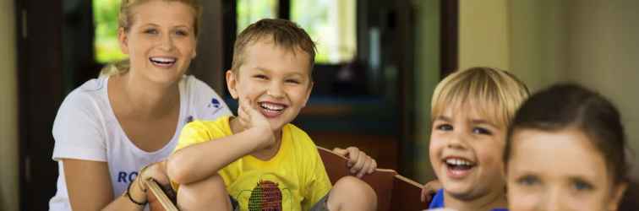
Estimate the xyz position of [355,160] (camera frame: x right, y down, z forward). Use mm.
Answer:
(90, 138, 2035)

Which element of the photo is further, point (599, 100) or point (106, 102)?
point (106, 102)

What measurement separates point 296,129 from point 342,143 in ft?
13.8

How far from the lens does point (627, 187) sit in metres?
1.36

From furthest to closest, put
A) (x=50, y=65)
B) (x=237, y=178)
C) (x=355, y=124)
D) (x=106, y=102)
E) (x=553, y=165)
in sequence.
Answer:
(x=355, y=124) → (x=50, y=65) → (x=106, y=102) → (x=237, y=178) → (x=553, y=165)

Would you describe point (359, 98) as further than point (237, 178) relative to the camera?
Yes

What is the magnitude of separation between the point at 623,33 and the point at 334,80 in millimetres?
8319

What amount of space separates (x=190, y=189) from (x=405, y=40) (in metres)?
3.31

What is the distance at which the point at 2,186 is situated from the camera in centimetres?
324

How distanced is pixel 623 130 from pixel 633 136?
1.50 meters

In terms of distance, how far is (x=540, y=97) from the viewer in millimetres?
1301

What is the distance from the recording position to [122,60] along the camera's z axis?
262cm

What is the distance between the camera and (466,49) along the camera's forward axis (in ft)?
11.3

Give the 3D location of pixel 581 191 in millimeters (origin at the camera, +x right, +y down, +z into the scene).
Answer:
(393, 129, 1227)

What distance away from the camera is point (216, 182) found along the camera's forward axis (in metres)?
1.68

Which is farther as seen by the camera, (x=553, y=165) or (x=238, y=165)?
(x=238, y=165)

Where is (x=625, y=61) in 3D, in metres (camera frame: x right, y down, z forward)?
(1.13, -0.16, 3.01)

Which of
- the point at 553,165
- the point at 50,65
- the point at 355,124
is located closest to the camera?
the point at 553,165

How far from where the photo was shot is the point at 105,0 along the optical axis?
6793 mm

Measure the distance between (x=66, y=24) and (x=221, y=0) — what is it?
0.99 metres

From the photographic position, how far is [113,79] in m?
2.27

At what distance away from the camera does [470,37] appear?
11.3 feet

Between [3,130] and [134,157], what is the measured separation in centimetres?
129
